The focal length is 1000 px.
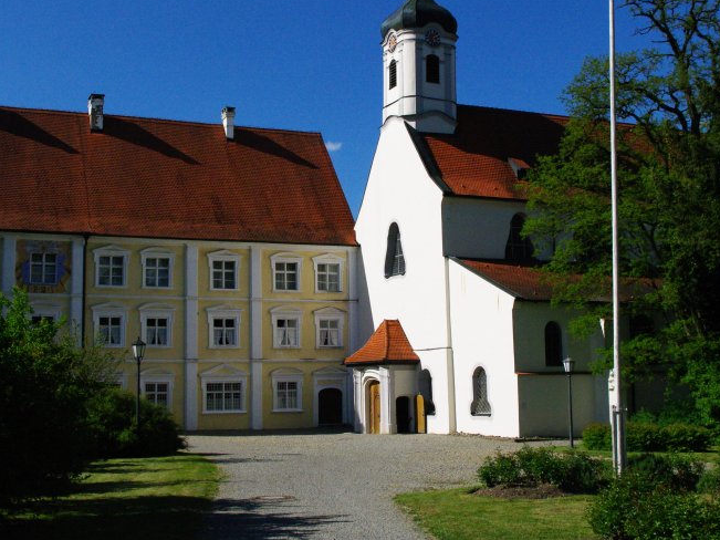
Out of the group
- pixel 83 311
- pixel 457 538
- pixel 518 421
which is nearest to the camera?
pixel 457 538

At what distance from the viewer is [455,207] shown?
37334mm

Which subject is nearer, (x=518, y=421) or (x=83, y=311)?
(x=518, y=421)

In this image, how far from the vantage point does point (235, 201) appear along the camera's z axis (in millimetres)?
42632

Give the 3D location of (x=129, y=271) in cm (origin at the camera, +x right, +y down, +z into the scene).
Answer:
(-918, 7, 3980)

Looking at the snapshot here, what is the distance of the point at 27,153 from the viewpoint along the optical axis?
40627 mm

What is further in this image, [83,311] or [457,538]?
[83,311]

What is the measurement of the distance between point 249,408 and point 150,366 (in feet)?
14.2

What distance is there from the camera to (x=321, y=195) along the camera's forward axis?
44775 millimetres

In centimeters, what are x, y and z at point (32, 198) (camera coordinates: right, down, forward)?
(-1290, -281, 3913)

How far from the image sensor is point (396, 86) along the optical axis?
41589 mm

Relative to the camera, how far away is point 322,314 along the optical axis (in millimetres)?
42379

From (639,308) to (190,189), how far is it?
19.6 m

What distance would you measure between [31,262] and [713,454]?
25.5 m

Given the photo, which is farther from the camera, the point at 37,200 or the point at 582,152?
the point at 37,200

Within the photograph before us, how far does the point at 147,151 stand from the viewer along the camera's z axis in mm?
43228

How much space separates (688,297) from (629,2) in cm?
926

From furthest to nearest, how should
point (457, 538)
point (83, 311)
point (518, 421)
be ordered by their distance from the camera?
point (83, 311)
point (518, 421)
point (457, 538)

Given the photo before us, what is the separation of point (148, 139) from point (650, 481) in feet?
114

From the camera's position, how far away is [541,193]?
3336 centimetres

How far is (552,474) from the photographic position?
53.9 feet

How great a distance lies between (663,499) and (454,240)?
26470 millimetres

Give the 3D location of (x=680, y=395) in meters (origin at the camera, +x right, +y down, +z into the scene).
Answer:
(11.02, 4.31, 34.88)
